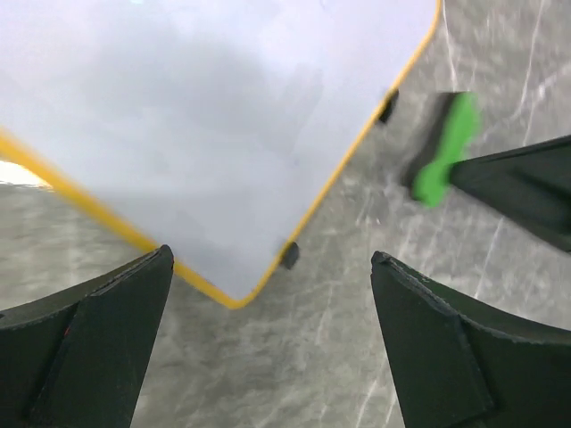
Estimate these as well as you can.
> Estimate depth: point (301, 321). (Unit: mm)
Its depth is about 271 millimetres.
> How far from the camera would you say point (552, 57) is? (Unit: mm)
416 millimetres or so.
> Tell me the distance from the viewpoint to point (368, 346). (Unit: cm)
Its depth is about 29 centimetres.
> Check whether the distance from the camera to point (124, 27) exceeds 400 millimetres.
no
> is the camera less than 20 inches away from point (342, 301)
yes
